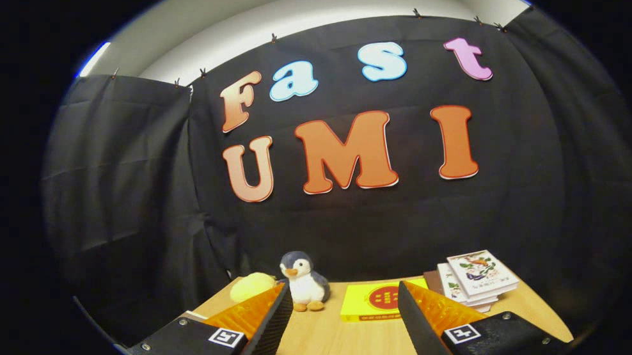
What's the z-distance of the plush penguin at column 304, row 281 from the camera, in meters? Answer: 0.561 meters
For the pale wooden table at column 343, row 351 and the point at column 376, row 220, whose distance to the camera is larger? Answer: the point at column 376, row 220
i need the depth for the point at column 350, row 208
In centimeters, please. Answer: 76.3 centimeters
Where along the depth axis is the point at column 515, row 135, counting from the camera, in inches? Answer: 19.8 inches
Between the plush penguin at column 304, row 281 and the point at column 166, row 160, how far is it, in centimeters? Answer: 108.6 centimeters
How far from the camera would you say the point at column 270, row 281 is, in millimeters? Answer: 620 millimeters
